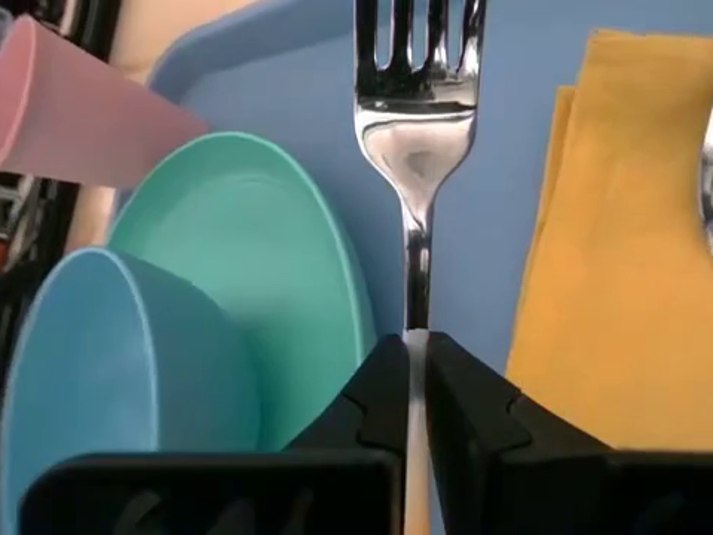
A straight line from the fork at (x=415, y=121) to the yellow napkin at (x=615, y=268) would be 3 inches long.
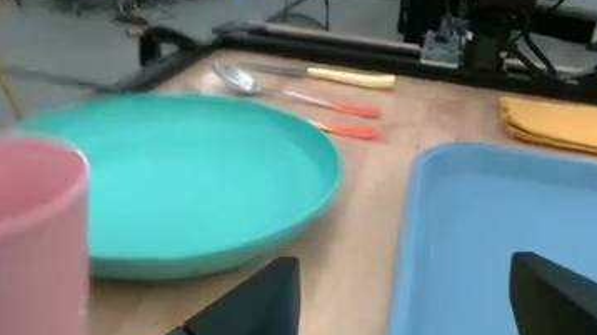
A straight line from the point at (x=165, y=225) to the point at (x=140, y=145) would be 5 inches long.
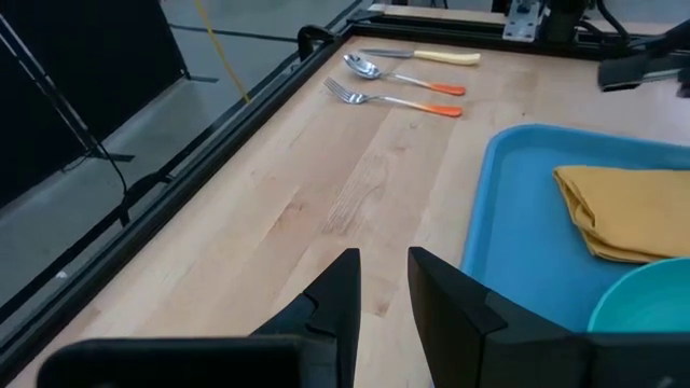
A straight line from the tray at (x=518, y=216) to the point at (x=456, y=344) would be 13 inches long.
